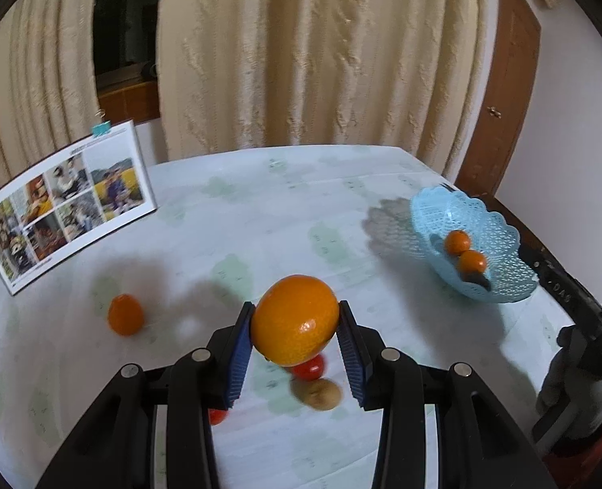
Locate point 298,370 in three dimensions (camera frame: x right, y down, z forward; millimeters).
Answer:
(-1, 95, 170)

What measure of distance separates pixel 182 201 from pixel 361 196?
0.926ft

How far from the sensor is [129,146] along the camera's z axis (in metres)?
0.259

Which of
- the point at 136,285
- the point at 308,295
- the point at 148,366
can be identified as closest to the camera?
the point at 308,295

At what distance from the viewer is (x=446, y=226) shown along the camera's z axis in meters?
0.341

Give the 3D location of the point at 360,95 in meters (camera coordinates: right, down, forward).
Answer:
(0.206, -0.509, 0.718)

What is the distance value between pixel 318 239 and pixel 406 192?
0.752ft

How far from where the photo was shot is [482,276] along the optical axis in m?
0.236

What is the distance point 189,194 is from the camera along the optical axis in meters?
0.354

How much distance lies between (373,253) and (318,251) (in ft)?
0.228

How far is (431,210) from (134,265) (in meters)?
0.409

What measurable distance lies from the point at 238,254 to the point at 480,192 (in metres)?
2.243

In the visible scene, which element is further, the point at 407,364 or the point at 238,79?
the point at 238,79

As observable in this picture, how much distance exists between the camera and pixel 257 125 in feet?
2.203

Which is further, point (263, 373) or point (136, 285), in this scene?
point (136, 285)

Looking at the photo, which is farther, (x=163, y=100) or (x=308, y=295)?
(x=163, y=100)

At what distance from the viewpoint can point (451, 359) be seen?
19.4 centimetres

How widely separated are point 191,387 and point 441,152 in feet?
3.729

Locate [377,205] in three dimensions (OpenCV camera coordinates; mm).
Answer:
(122, -61, 376)

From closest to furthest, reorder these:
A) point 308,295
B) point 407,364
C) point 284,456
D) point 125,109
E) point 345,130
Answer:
point 407,364
point 308,295
point 284,456
point 125,109
point 345,130

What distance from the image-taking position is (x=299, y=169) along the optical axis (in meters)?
0.433

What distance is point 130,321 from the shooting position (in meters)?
0.173

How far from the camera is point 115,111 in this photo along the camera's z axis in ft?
1.470
